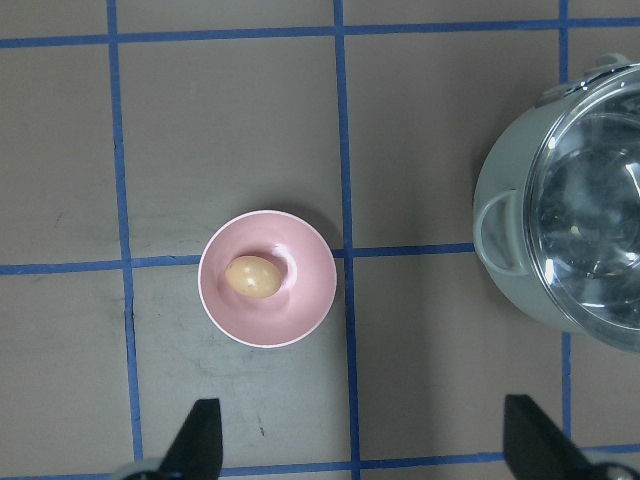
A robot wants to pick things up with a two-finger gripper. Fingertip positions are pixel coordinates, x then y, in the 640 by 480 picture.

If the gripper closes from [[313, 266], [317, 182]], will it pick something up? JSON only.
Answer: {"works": false, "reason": "slips"}

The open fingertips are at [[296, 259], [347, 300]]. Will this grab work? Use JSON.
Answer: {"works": false, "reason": "slips"}

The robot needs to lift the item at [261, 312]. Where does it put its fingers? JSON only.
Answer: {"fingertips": [[277, 281], [330, 320]]}

